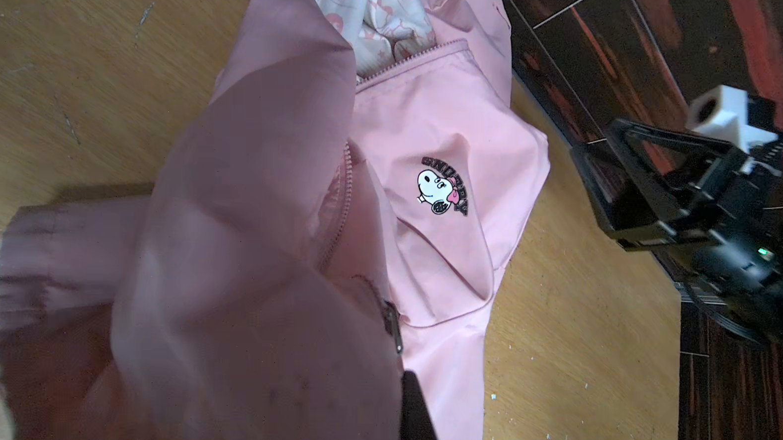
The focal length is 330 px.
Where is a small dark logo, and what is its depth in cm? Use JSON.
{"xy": [438, 180], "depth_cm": 28.8}
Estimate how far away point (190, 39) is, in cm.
24.8
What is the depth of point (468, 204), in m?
0.289
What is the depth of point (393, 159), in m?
0.285
